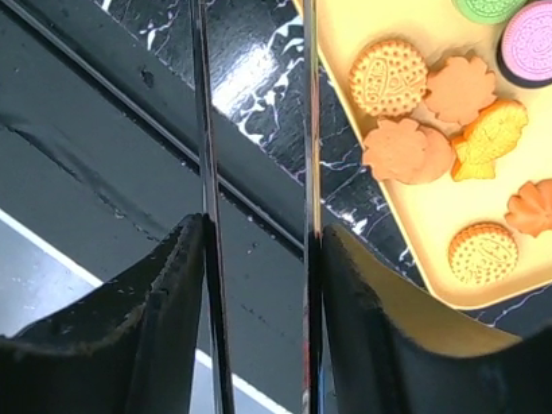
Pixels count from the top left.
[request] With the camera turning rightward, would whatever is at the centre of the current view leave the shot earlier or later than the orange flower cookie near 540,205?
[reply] earlier
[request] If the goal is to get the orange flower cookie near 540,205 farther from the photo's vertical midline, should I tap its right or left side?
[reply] left
